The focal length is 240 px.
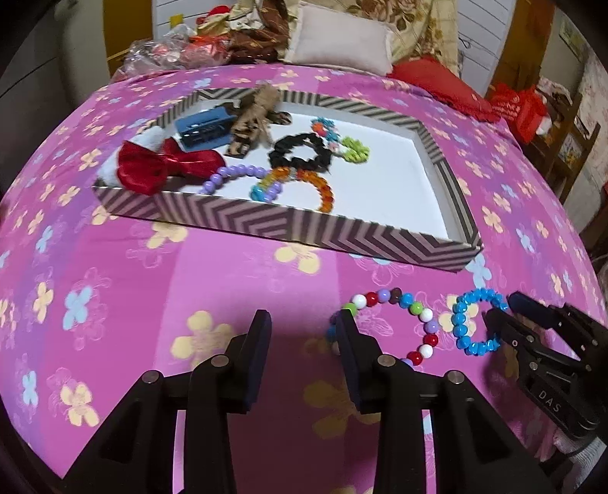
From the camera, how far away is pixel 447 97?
1.721 ft

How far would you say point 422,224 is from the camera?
197 mm

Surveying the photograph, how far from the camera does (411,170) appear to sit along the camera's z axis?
247 mm

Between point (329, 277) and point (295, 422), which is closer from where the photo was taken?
point (295, 422)

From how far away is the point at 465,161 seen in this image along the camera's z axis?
0.300 meters

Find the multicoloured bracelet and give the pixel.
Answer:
(397, 318)

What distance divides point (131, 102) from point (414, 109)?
0.627 m

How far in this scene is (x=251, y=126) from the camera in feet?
0.697

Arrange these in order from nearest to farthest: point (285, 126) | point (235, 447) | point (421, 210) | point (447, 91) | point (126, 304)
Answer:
point (235, 447), point (126, 304), point (421, 210), point (285, 126), point (447, 91)

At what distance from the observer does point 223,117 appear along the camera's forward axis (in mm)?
234

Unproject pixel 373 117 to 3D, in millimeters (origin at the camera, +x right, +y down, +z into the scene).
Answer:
(95, -180, 281)

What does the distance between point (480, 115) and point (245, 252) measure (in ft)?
2.665

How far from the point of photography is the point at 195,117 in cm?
22.2

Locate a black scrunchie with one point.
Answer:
(301, 153)

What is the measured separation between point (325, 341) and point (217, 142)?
0.225m

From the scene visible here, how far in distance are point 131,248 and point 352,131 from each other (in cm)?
28.4

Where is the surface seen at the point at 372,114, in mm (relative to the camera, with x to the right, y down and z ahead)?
(93, -182, 278)

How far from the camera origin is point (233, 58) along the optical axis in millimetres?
631

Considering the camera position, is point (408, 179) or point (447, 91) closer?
point (408, 179)

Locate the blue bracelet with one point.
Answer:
(477,322)

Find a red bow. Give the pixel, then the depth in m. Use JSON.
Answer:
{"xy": [162, 167], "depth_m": 0.156}
